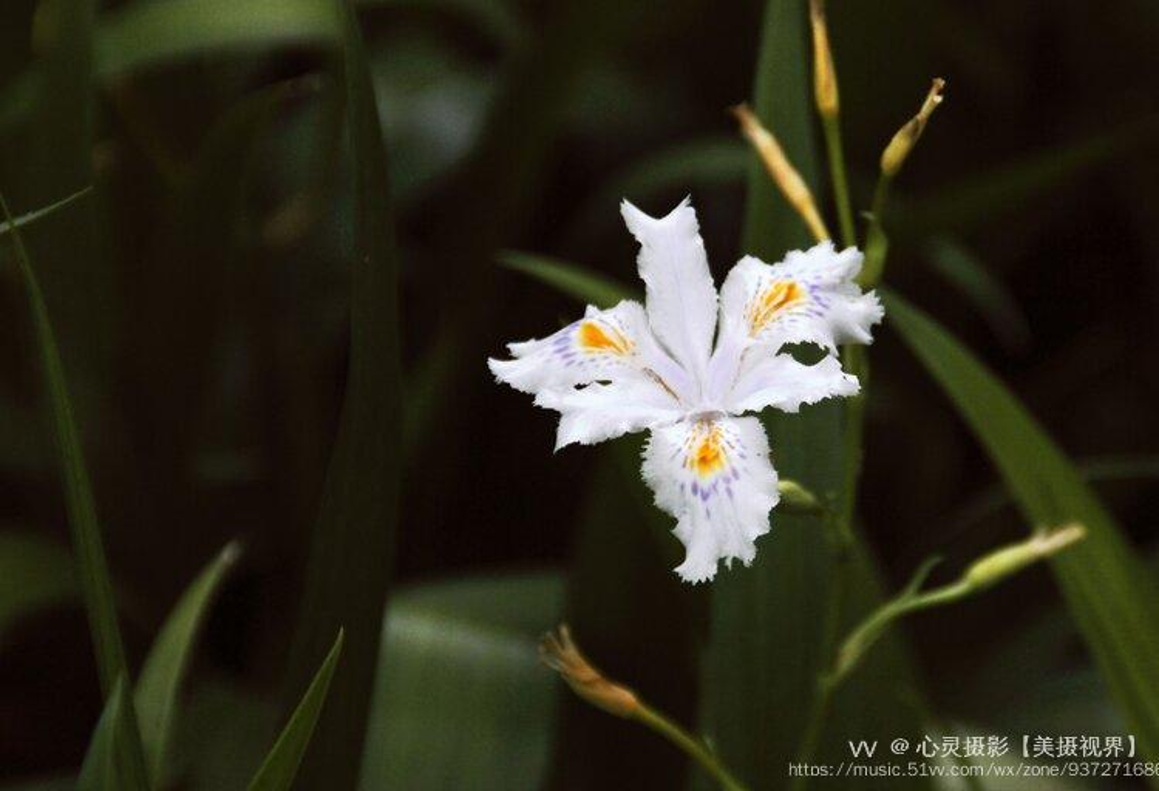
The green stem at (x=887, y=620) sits 0.309m from the camera.
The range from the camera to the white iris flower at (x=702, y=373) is 0.307m.
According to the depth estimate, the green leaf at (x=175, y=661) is 0.361m from the camera.
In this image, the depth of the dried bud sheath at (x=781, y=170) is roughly 0.327m.
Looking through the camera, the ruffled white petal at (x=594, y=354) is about 0.306m away.
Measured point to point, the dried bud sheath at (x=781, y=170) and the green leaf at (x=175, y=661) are 0.127m apart.
